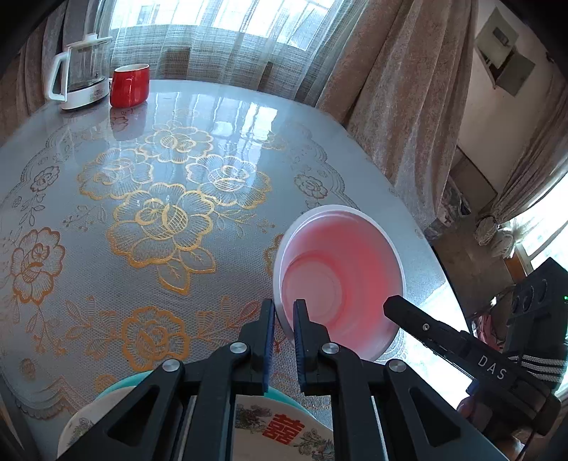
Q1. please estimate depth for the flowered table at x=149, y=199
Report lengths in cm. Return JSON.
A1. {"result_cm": 20.6}

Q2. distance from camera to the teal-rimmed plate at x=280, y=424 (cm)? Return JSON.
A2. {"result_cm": 10.0}

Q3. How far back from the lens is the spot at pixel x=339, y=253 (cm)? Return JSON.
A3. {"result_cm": 18.4}

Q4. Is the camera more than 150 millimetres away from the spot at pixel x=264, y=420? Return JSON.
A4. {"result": false}

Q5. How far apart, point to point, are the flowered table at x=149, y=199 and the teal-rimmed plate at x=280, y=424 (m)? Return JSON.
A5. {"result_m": 0.242}

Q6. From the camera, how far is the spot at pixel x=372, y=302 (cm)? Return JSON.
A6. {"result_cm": 17.3}

